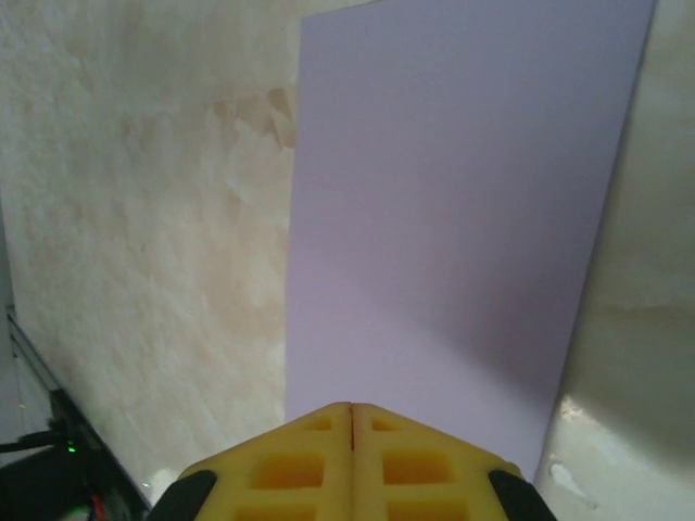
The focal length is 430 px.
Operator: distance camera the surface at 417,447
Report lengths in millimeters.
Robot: 71 mm, roughly.
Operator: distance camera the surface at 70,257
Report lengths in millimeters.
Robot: 348 mm, roughly.
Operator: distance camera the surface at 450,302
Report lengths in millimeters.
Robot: 117 mm, roughly.
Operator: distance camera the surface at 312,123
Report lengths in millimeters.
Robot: 141 mm, roughly.
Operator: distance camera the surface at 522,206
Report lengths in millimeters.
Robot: 100 mm, roughly.
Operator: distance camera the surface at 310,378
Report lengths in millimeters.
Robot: 163 mm, roughly.
